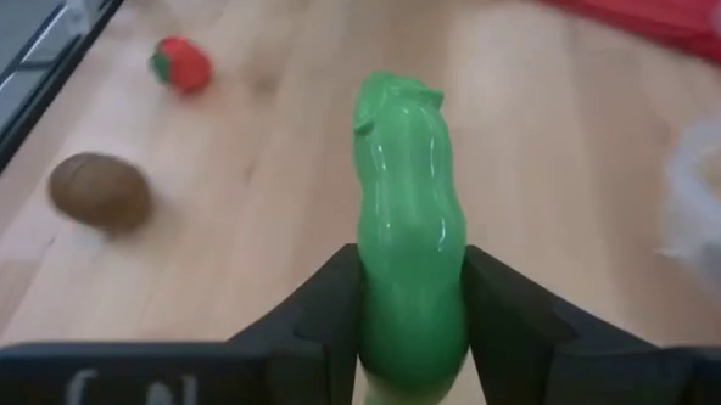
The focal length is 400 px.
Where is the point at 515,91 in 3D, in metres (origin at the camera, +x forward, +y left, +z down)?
(0.301, -0.120, -0.086)

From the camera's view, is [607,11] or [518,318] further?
[607,11]

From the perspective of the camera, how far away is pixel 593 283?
0.717 feet

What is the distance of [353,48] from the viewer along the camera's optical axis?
0.359m

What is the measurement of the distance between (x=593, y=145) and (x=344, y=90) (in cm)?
19.4

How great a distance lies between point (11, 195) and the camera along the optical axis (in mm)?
329

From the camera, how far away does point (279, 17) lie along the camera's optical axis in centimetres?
40.3

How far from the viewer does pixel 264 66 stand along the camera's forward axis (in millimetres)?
366

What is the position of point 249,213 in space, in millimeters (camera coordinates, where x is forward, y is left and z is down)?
(281, 79, 8)

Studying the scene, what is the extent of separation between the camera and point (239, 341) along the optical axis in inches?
2.36

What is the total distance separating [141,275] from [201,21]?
289 mm

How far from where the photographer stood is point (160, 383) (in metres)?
0.035

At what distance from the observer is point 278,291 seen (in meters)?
0.247

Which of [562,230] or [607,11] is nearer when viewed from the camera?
[562,230]

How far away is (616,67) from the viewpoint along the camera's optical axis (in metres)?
0.298

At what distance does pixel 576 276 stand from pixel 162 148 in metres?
0.320

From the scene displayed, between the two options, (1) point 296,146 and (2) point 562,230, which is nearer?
(2) point 562,230

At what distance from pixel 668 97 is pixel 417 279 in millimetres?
295

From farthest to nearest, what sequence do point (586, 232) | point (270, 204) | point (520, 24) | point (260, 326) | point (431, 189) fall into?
point (520, 24), point (270, 204), point (586, 232), point (431, 189), point (260, 326)

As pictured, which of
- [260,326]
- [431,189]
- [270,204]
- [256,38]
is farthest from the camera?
[256,38]

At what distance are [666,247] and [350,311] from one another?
0.231 metres

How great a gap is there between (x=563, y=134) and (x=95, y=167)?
0.321m

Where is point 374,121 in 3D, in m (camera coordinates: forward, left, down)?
(0.102, -0.004, -0.021)
